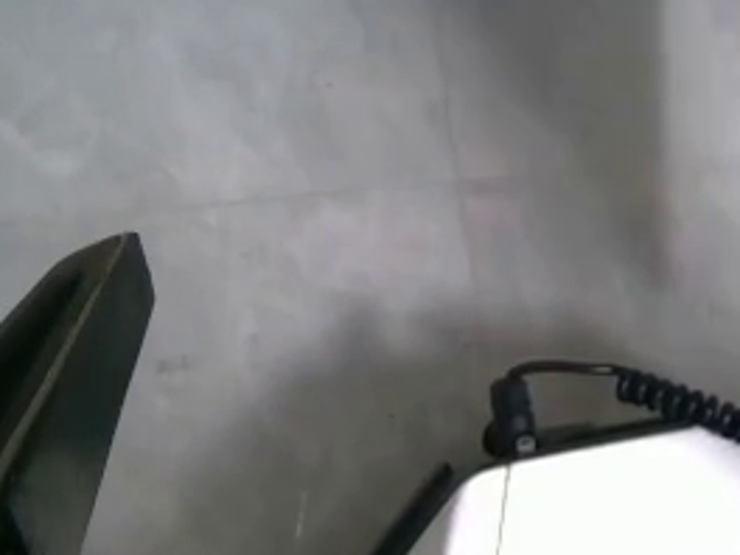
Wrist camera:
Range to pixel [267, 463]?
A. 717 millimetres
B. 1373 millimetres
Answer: A.
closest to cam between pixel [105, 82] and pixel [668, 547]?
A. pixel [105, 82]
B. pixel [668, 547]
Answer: B.
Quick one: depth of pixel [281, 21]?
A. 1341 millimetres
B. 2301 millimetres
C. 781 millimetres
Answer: C.
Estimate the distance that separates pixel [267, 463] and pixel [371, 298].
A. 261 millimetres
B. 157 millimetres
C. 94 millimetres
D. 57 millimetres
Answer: B.
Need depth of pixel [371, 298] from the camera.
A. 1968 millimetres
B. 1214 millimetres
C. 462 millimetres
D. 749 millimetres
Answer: D.
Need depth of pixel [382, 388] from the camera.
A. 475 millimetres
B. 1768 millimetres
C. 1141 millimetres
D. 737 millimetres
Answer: D.
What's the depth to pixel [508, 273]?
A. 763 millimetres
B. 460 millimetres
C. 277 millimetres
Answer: A.
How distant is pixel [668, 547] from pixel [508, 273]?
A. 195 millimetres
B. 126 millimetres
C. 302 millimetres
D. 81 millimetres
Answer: C.
